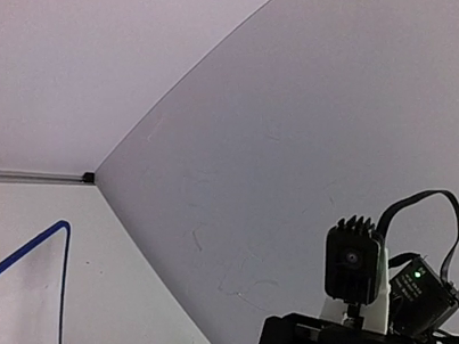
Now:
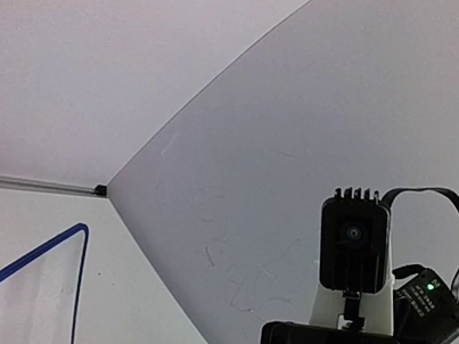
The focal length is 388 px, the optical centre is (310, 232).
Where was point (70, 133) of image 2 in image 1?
[55, 124]
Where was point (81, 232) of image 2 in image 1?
[62, 229]
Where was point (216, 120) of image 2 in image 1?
[202, 104]
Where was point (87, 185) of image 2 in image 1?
[75, 173]
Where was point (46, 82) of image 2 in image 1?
[28, 75]
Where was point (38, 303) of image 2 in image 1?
[24, 301]
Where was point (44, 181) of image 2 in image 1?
[32, 172]
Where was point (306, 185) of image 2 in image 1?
[292, 168]
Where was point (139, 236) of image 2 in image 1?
[128, 222]
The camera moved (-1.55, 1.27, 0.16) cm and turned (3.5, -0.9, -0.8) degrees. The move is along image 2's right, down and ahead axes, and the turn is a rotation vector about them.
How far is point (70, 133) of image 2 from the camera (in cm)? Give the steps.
Match in image 1: (55, 124)
Lens distortion: too large to triangulate
Estimated depth ≈ 61.7 cm
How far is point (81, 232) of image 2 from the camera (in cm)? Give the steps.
Match in image 1: (62, 229)
Lens distortion: too large to triangulate
Estimated depth ≈ 32.0 cm
